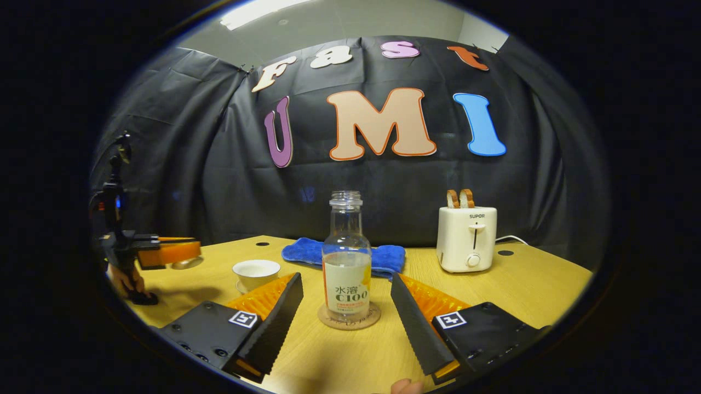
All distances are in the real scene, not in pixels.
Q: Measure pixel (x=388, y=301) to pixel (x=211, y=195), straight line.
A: Taking depth into account, pixel (x=388, y=301) and pixel (x=211, y=195) are 0.866 m apart.
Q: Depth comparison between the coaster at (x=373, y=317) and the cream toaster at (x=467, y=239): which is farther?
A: In terms of distance to the camera, between the coaster at (x=373, y=317) and the cream toaster at (x=467, y=239) the larger belongs to the cream toaster.
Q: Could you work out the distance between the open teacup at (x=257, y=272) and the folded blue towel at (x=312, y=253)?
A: The actual distance between the open teacup at (x=257, y=272) and the folded blue towel at (x=312, y=253) is close to 0.203 m.
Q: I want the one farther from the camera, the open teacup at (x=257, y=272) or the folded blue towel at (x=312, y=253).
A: Between the open teacup at (x=257, y=272) and the folded blue towel at (x=312, y=253), the object deeper in the scene is the folded blue towel.
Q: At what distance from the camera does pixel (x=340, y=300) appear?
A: From where the picture was taken, pixel (x=340, y=300) is about 0.189 m away.
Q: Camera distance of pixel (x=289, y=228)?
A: Seen from the camera, pixel (x=289, y=228) lies at a depth of 0.704 m.
